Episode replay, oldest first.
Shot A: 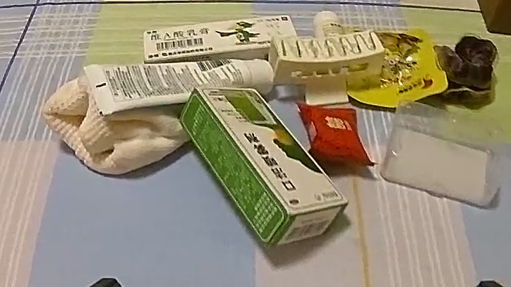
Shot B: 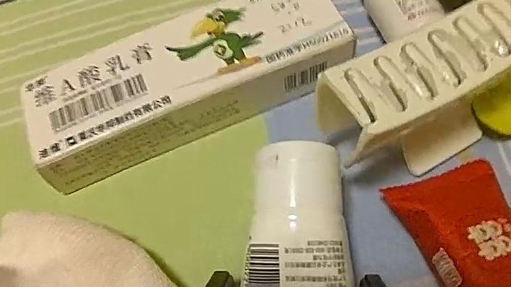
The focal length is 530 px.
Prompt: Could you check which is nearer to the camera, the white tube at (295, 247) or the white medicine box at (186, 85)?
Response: the white tube

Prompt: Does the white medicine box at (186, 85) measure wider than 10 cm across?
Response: no

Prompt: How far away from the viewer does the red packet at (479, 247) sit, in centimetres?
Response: 15.9 cm

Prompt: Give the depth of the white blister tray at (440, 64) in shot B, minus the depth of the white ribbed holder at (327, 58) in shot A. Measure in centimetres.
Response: -22.1 cm

